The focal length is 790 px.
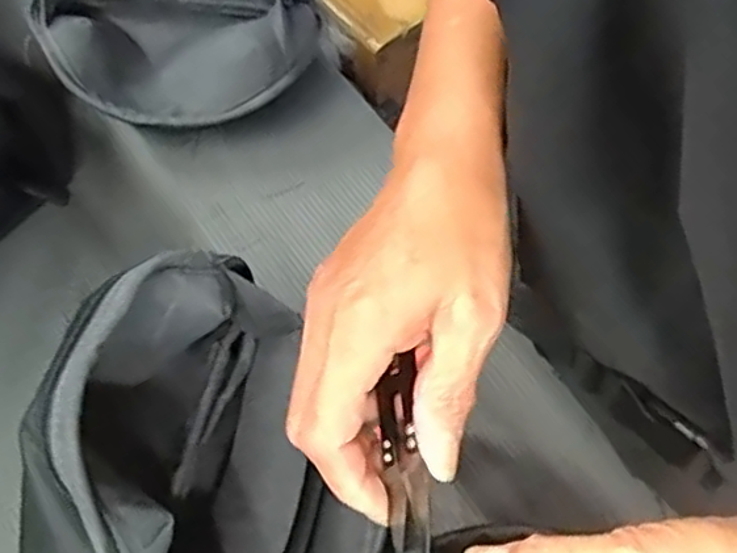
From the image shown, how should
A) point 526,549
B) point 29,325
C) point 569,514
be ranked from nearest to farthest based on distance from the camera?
point 526,549 → point 569,514 → point 29,325

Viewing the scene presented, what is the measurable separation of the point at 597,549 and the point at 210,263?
18.8 centimetres

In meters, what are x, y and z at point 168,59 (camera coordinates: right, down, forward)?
(-0.121, -0.132, 0.475)

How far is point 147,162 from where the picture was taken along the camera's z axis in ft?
1.598

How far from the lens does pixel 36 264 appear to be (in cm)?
45.6

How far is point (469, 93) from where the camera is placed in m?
0.274

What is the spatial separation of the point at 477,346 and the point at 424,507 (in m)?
0.059

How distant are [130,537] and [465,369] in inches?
5.02

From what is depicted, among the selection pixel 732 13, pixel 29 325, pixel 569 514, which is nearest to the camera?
pixel 732 13

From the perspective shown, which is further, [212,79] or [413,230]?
[212,79]

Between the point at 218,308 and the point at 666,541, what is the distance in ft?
0.622

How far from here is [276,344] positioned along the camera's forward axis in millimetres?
368

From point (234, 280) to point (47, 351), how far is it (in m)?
0.155

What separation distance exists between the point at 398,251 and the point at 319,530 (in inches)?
6.39

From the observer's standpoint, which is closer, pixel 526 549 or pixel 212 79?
pixel 526 549

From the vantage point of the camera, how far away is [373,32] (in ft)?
2.744

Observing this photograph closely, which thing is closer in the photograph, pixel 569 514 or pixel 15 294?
pixel 569 514

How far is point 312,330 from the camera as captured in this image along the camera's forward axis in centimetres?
26.6

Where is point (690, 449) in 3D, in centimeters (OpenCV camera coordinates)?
(13.3, 7.1, 32.4)

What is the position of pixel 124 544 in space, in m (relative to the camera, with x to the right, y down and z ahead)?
(-0.082, 0.090, 0.269)

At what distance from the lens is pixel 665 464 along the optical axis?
0.340 metres

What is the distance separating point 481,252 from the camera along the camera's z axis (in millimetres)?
256

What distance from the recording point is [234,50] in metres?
0.445
